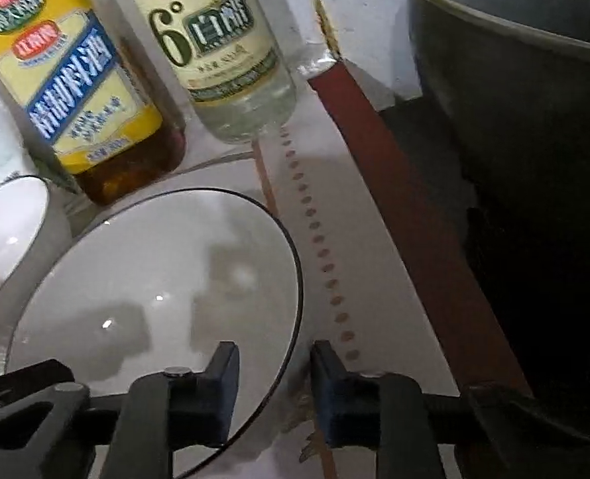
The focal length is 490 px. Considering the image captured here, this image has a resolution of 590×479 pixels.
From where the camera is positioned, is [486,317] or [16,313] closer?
[486,317]

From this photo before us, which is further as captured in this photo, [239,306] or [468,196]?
[468,196]

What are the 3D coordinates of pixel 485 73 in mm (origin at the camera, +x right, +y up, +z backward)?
(64, 55, -149)

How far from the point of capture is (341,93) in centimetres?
30.7

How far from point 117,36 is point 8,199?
12.0 centimetres

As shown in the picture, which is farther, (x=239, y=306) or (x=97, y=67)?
(x=97, y=67)

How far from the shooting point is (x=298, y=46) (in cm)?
33.5

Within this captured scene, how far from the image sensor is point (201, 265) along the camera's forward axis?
18.3cm

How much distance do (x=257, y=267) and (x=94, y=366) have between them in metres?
0.077

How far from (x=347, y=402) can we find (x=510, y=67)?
0.109 metres

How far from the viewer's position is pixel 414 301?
19.3 centimetres

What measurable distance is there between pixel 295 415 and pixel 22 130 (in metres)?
0.280

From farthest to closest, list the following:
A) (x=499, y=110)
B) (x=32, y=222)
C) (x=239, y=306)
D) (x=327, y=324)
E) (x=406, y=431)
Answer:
(x=32, y=222) > (x=327, y=324) > (x=239, y=306) > (x=499, y=110) > (x=406, y=431)

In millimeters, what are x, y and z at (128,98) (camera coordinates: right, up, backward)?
(-100, 86, -278)

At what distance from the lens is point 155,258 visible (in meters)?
0.186

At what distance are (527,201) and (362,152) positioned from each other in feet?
0.360

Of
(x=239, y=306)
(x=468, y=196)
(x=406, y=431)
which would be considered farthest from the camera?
(x=468, y=196)

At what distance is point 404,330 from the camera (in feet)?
0.611

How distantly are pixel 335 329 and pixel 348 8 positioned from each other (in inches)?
9.26

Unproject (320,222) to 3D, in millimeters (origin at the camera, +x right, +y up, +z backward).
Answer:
(12, 8, -241)

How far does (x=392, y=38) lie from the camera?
13.44 inches

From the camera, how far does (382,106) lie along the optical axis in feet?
1.236

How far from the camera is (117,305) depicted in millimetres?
186
